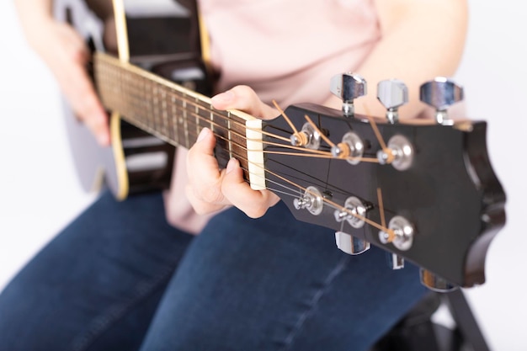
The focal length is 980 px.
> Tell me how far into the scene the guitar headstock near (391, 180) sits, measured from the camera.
~62.6 centimeters
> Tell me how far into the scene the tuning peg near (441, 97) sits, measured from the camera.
~59.1 centimeters
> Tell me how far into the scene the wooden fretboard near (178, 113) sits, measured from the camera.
~84.3 centimeters
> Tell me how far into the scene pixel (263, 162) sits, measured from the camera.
~71.8 centimeters
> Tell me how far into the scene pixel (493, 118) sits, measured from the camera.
~118.7 centimeters
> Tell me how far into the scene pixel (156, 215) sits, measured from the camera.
~111.9 centimeters
